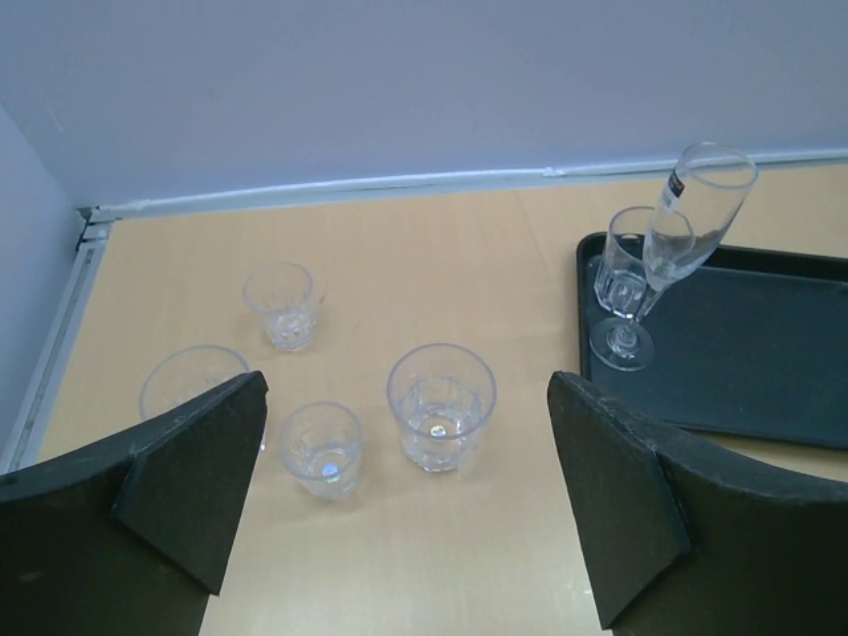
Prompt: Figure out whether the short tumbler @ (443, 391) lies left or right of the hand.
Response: right

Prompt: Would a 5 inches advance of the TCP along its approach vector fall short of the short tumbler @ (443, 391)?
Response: yep

